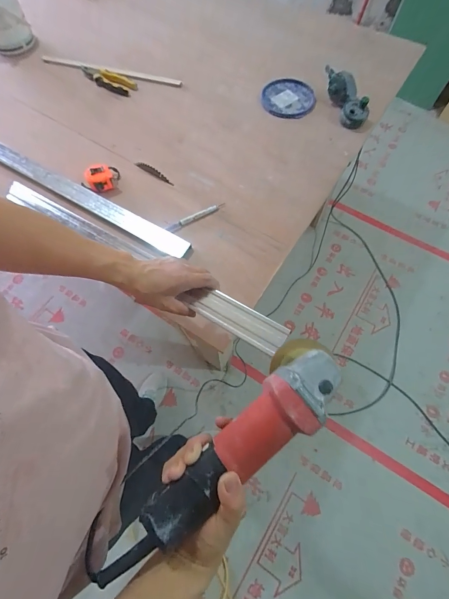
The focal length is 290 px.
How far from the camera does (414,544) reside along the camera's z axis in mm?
1017

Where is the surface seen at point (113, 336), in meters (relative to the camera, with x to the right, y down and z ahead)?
(-0.509, 0.170, 1.350)

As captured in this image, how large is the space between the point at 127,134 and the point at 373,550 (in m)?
1.56

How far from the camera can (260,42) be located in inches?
36.84

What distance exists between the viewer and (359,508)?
1072mm

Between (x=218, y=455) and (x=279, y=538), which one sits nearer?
(x=218, y=455)

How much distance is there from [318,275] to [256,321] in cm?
115.0

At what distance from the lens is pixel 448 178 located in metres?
1.71

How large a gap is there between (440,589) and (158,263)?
4.601ft

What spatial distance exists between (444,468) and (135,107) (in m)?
1.67

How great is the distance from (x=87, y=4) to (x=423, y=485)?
2205 millimetres

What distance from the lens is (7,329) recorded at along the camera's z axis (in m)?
0.28

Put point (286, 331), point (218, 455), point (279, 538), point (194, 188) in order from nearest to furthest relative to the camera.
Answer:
point (218, 455)
point (286, 331)
point (194, 188)
point (279, 538)

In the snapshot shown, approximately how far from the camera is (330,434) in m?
1.18

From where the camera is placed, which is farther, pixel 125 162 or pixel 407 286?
pixel 407 286

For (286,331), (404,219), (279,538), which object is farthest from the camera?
(404,219)

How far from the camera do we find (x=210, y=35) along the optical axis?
0.98m

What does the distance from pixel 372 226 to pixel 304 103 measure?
2.890ft

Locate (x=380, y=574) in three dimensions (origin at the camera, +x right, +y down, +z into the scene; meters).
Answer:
(0.527, 0.927, 0.989)

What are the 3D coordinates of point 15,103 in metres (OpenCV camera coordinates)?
(-0.619, -0.580, 0.868)

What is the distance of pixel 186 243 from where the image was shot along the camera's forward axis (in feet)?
2.17

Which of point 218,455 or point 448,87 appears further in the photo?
point 448,87

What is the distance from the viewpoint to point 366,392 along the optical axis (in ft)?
4.09
